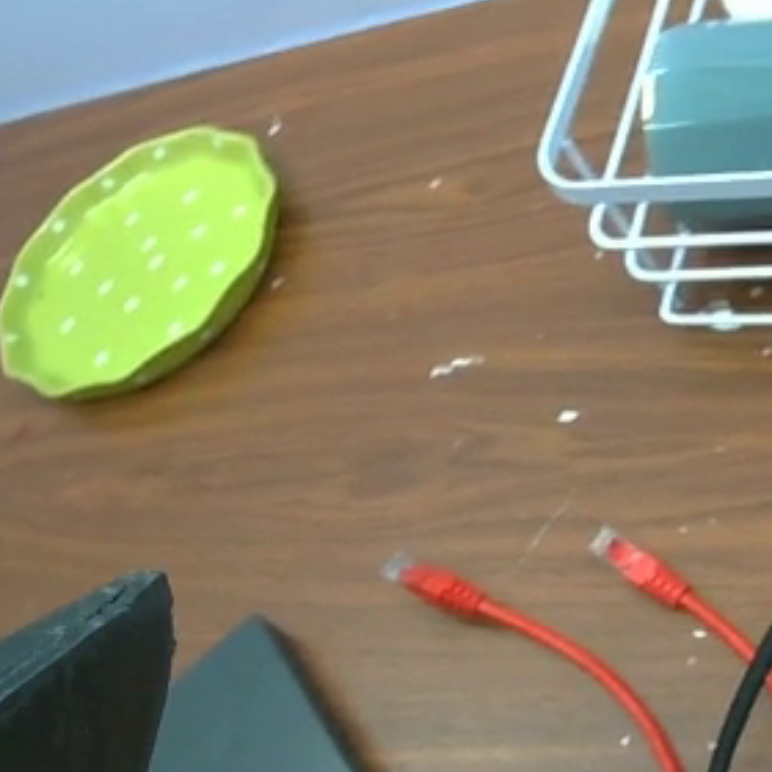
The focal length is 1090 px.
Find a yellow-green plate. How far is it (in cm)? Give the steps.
Position in the image: (144, 263)
Edges: (23, 382), (257, 148)
Size in the image = √((257 - 23)² + (382 - 148)²) = 331 px
Real size ≈ 19.3 cm
Distance from the camera = focal length · real size / size in the image = 1090 · 19.3 / 331 = 63.6 cm
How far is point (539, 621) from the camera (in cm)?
43.2
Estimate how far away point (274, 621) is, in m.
0.486
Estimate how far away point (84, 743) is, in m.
0.116
